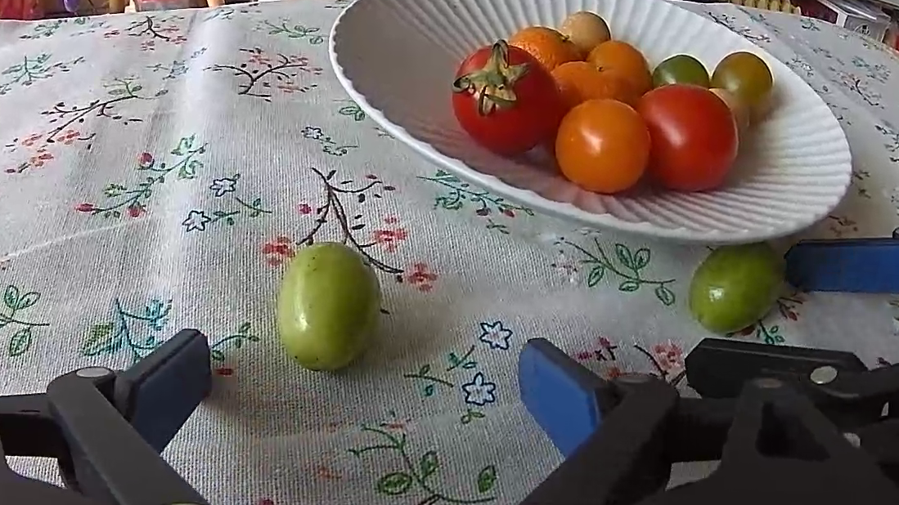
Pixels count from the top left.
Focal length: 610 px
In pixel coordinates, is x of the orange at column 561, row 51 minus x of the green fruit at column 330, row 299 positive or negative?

positive

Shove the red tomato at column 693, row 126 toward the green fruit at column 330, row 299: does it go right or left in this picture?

left

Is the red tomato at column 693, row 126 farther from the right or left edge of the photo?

left

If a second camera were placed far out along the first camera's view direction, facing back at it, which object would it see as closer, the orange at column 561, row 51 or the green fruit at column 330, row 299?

the orange

